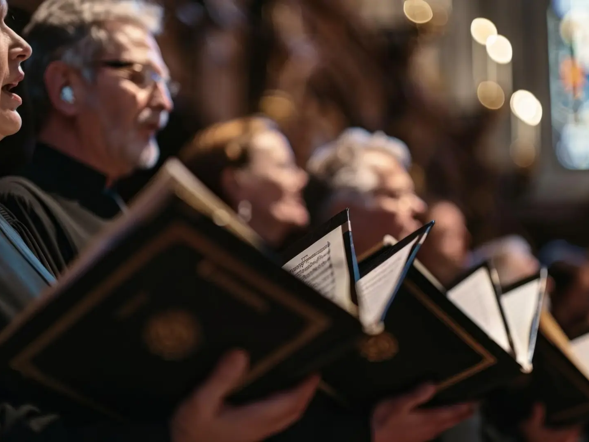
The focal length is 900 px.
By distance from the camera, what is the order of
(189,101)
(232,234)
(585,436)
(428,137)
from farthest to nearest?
1. (428,137)
2. (189,101)
3. (585,436)
4. (232,234)

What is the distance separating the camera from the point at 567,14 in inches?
551

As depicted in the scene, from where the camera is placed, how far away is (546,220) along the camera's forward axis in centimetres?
1244

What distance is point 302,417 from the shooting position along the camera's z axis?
157cm

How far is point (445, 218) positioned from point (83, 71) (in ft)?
6.52

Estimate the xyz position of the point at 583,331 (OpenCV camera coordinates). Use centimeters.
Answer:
(93, 35, 289)

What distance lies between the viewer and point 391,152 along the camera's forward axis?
3383 mm

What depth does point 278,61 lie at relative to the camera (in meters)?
5.74

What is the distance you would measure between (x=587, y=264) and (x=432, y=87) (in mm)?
4940

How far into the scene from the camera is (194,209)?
1048 mm

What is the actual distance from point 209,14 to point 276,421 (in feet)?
13.6

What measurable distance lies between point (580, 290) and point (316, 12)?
2.87m

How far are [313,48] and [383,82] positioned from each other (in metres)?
1.85

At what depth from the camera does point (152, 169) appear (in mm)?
4261

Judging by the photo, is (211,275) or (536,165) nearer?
(211,275)

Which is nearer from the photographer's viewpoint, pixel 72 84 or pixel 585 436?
pixel 72 84

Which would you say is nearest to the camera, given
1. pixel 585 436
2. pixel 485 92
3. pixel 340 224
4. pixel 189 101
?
pixel 340 224

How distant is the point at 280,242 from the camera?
321 centimetres

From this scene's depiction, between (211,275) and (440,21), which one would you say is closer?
(211,275)

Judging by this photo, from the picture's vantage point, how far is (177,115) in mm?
4613

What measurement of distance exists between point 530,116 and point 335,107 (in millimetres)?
7518

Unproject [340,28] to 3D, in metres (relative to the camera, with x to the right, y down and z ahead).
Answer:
(0.37, -1.58, 7.41)

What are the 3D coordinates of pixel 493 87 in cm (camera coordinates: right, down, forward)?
(288, -193, 1306)
